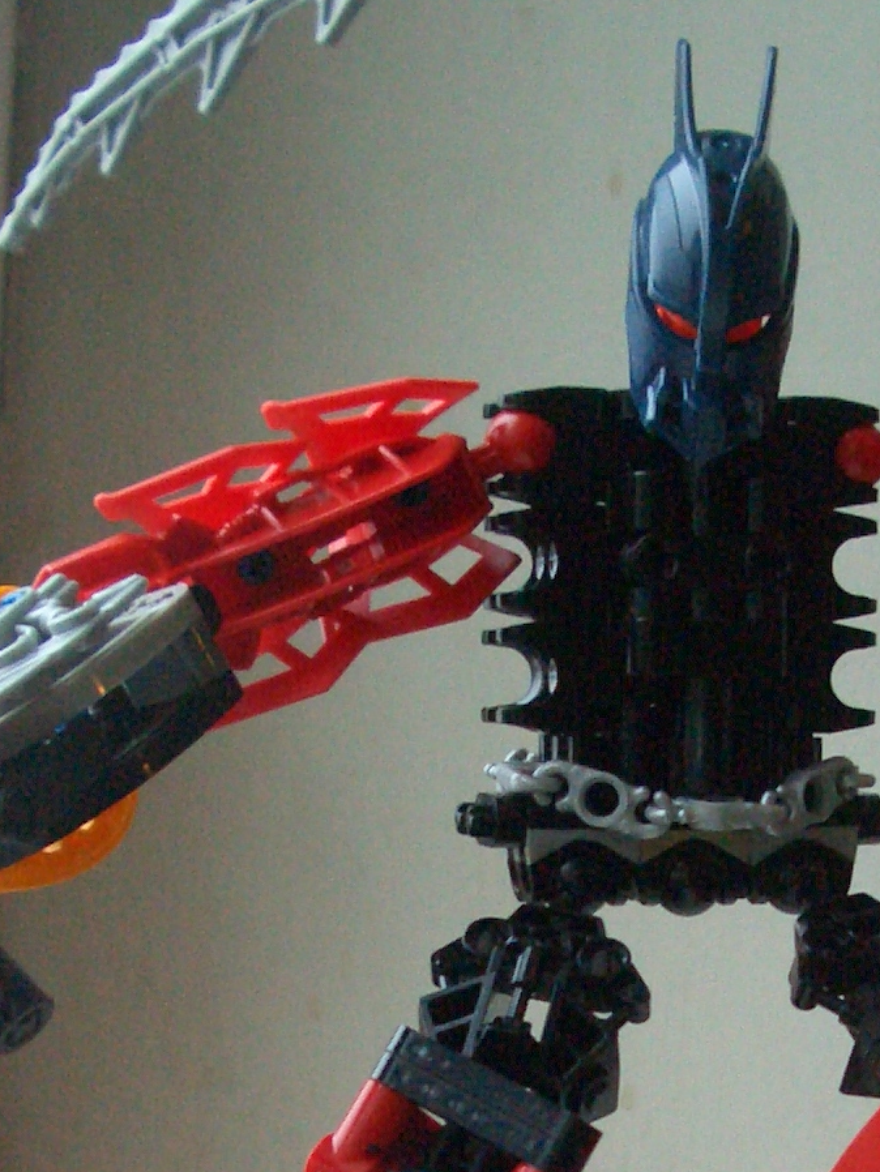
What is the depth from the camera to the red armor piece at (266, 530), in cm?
44.3
